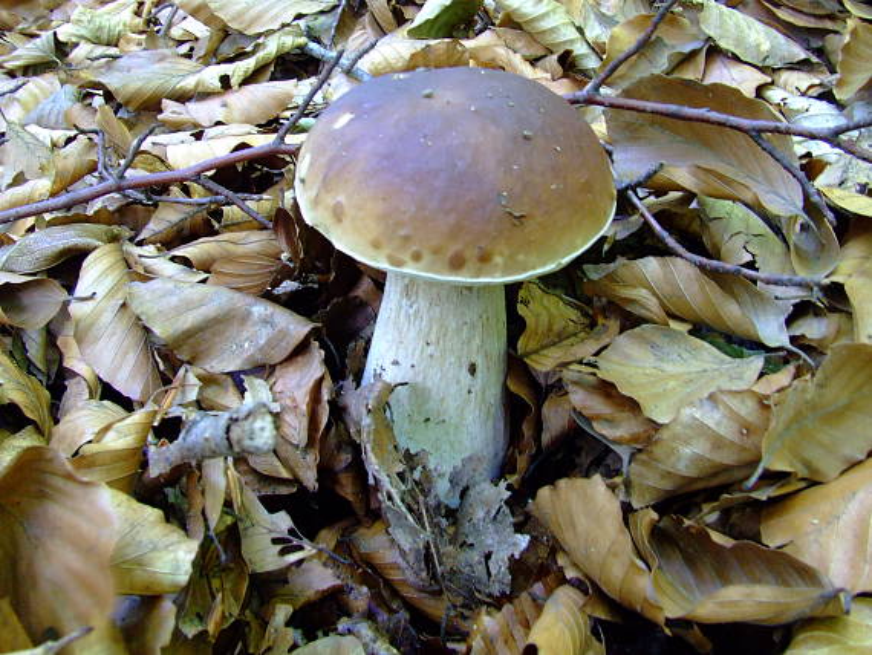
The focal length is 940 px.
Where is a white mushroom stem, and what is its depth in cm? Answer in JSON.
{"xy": [444, 374], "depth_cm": 33.3}
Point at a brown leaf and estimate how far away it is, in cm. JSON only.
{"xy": [733, 579], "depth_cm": 27.5}
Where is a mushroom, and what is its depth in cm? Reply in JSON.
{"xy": [452, 236], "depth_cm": 26.7}
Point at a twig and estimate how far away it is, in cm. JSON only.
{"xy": [713, 262], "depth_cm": 32.6}
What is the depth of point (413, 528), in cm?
31.7
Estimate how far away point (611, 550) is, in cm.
28.6
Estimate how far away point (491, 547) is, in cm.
32.1
